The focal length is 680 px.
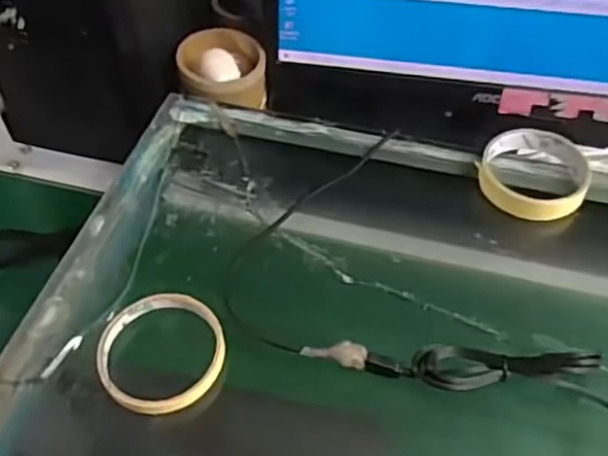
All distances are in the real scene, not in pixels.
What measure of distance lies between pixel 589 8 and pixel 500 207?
7.94 inches

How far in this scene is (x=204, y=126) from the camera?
1.999 feet

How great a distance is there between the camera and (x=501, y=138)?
567mm

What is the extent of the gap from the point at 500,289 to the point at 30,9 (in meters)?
0.443

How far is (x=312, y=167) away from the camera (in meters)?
0.572

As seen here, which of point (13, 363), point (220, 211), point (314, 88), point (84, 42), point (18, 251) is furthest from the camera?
point (314, 88)

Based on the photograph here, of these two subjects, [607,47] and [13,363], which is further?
[607,47]

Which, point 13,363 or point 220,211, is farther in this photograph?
point 220,211

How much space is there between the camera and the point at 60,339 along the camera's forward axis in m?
0.472

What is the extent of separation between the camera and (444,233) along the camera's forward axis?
1.733 feet

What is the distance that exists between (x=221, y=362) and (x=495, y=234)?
0.766ft

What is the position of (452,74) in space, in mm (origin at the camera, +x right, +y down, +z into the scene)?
(144, -148, 656)

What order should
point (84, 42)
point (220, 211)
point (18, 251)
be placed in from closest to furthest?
point (220, 211), point (84, 42), point (18, 251)

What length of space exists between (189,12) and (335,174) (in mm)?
263

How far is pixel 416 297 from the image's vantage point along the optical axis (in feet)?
1.597

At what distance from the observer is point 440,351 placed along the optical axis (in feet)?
1.426

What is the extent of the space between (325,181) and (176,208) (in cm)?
12.4

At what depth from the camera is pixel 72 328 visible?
0.478 m

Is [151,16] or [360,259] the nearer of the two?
[360,259]

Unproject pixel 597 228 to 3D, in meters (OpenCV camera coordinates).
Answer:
(0.239, 0.001, 0.554)

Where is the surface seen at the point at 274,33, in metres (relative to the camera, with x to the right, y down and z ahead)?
(-0.028, -0.188, 0.656)

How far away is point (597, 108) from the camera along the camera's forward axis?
63.0 centimetres
